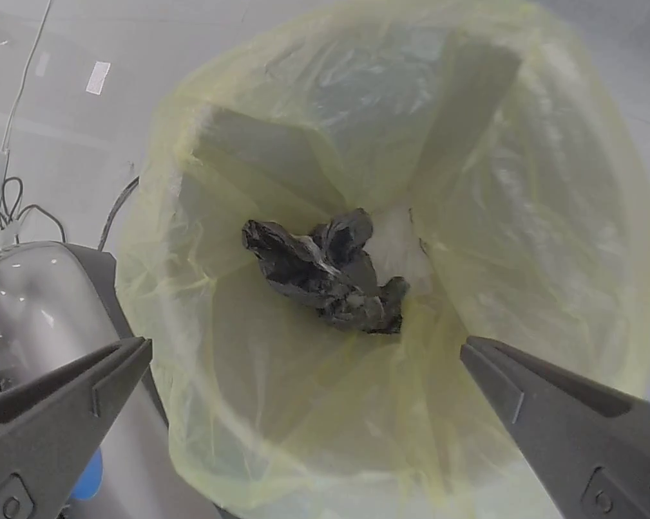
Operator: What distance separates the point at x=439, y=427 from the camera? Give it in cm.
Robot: 15.8 cm
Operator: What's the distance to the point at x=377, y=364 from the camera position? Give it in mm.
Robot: 223 mm
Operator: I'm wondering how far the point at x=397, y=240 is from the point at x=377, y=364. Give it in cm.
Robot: 16.5 cm
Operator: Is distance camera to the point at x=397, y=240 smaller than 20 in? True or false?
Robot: True
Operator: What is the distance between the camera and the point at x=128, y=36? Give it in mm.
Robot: 479 mm
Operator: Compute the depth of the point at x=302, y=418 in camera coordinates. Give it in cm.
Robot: 17.6 cm
